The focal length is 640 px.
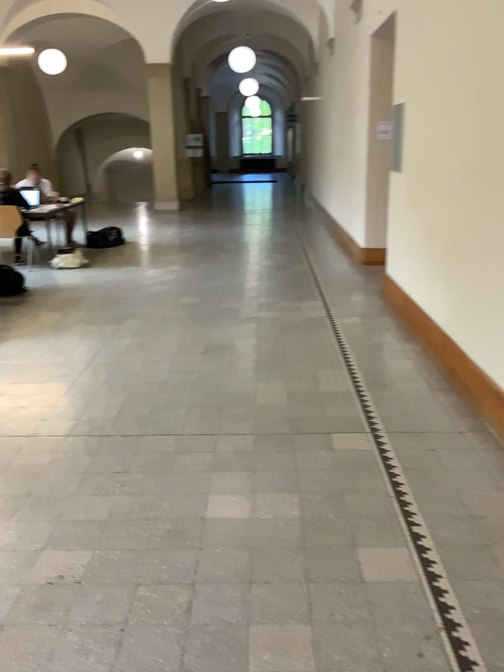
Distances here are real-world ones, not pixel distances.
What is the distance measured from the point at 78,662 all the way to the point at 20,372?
274cm

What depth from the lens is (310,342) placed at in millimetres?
4923

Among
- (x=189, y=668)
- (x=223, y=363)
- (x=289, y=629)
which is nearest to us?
(x=189, y=668)

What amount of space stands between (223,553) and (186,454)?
0.85 metres

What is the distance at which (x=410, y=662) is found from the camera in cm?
194

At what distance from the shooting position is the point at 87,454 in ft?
10.7

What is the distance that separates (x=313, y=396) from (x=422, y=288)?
4.86 ft

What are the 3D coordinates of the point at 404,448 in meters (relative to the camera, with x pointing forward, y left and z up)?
(3.27, -0.77, -0.57)

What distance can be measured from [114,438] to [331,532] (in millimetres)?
1358

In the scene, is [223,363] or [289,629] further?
[223,363]

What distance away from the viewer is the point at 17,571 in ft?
7.83

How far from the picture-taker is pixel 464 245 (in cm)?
377

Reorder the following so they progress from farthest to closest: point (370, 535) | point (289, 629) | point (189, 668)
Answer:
point (370, 535) > point (289, 629) > point (189, 668)

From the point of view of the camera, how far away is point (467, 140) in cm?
365

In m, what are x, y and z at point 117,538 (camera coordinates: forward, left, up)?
(2.56, 0.53, -0.79)

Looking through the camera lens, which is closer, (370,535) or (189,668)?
(189,668)

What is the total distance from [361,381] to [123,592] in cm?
232

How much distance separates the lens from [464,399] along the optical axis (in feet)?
12.4

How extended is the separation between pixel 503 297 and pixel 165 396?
2.03 meters

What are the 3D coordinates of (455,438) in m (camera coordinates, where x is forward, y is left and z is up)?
(3.36, -1.06, -0.54)

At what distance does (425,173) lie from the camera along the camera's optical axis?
4644mm

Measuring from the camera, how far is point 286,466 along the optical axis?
10.2 ft
